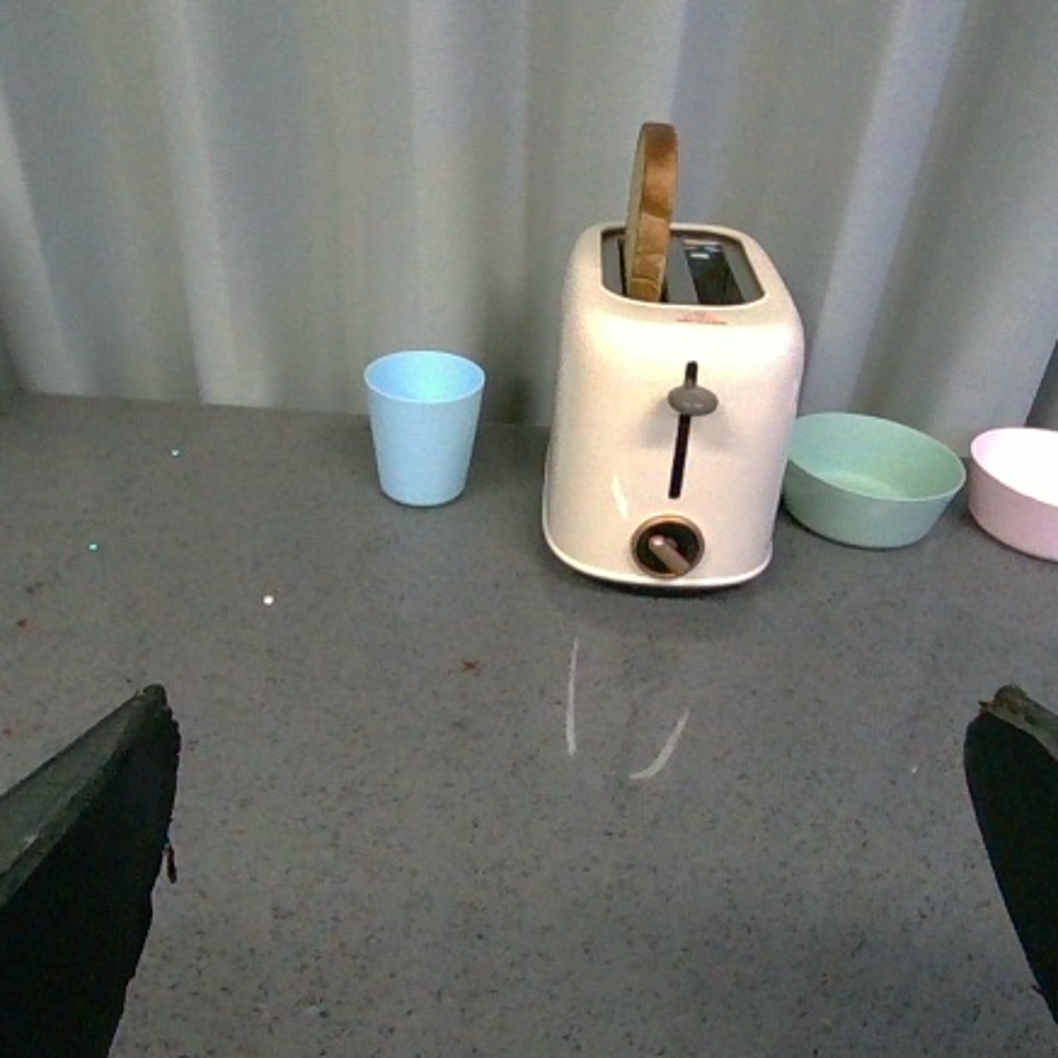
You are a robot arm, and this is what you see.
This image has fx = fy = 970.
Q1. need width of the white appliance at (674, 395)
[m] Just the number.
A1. 0.123

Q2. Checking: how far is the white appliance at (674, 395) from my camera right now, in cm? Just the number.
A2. 47.0

